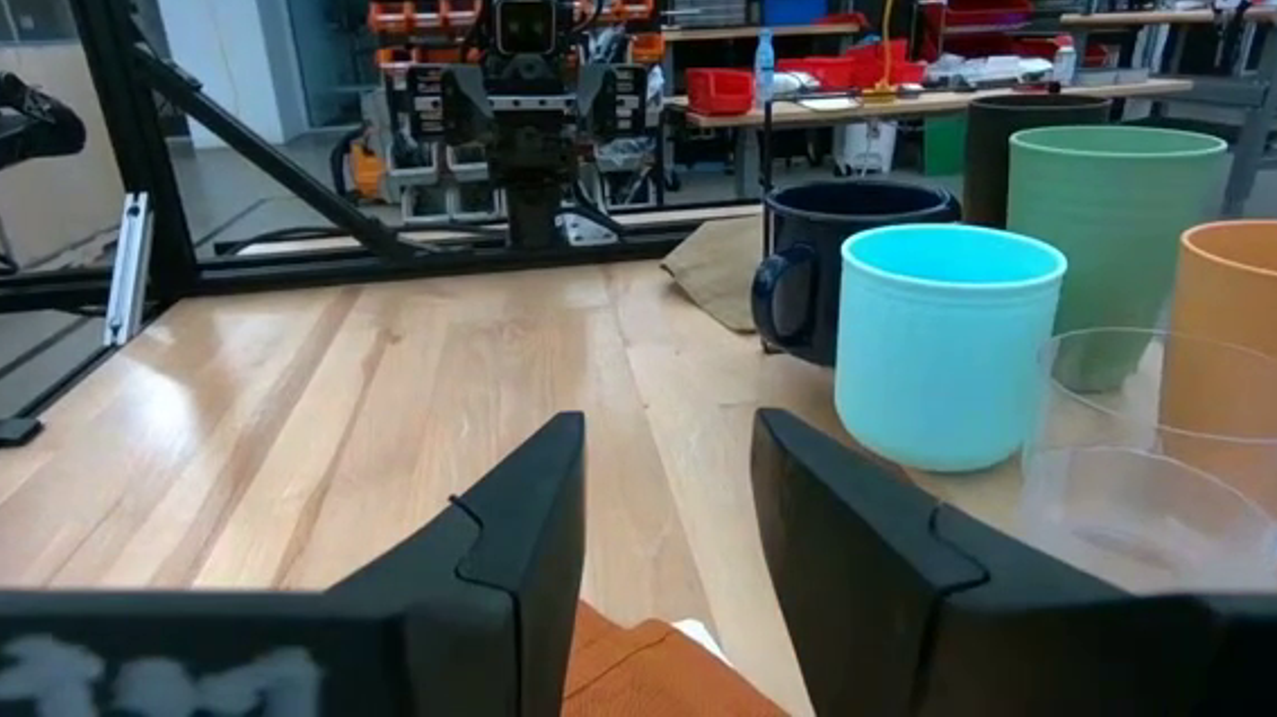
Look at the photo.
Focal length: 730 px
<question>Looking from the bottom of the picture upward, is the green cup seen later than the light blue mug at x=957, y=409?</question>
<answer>yes</answer>
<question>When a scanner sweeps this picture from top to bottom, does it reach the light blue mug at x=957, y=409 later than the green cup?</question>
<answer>yes</answer>
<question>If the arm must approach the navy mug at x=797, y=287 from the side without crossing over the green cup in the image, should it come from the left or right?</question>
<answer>left</answer>
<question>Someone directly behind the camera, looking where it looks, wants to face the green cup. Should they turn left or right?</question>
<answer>right</answer>
